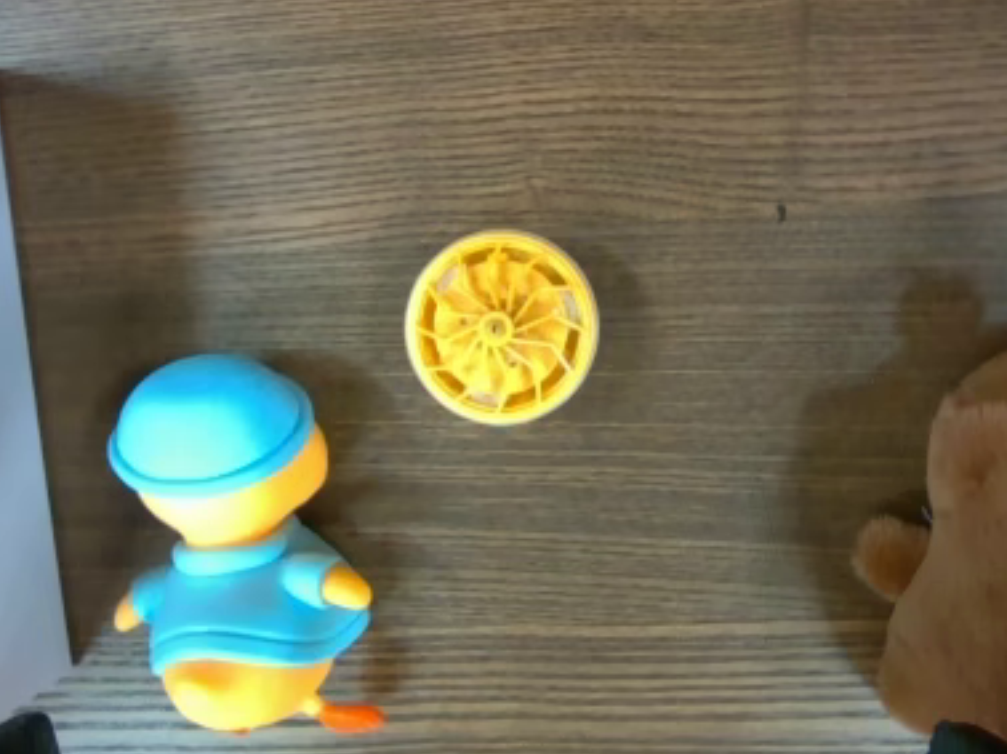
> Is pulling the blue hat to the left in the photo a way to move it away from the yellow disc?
yes
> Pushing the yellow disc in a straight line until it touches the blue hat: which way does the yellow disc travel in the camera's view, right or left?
left
